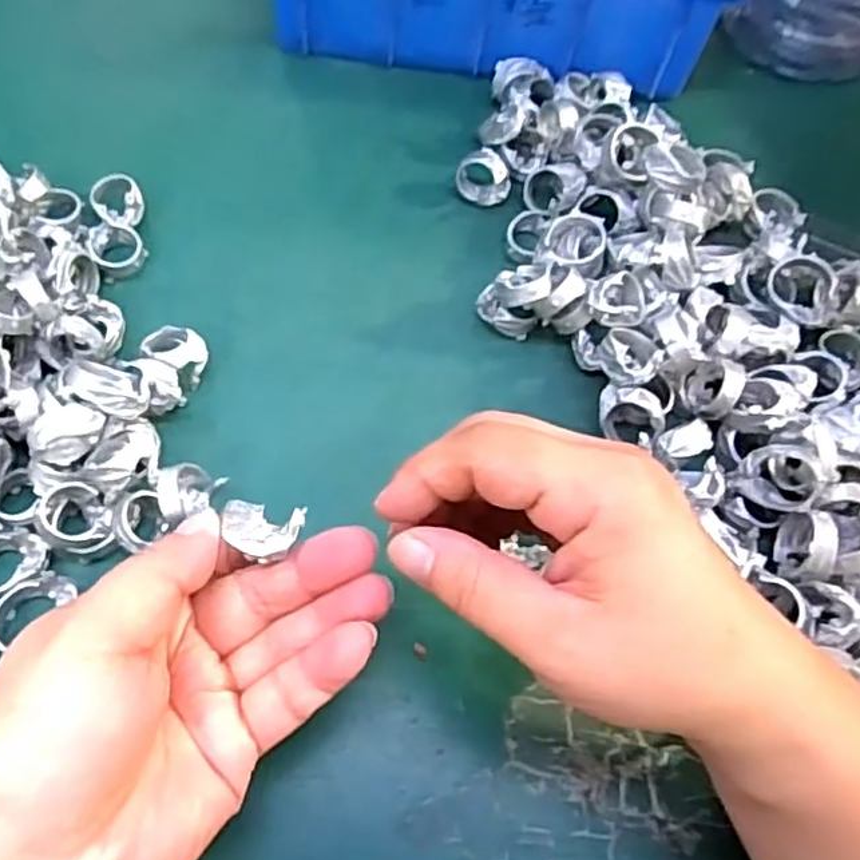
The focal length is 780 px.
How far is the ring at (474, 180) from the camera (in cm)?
38.1
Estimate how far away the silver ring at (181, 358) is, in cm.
33.6
